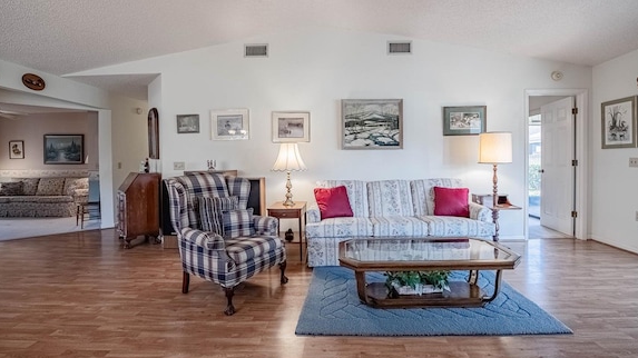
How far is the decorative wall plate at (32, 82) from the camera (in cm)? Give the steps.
Endpoints: (21, 78), (45, 85)
Actual size ≈ 36.0 cm
Size in the image = √((45 − 21)² + (85 − 78)²) = 25 px
Focal length ≈ 320 px
Distance from the camera = focal length × actual size ÷ size in the image = 320 × 36.0 ÷ 25 = 460.8 cm
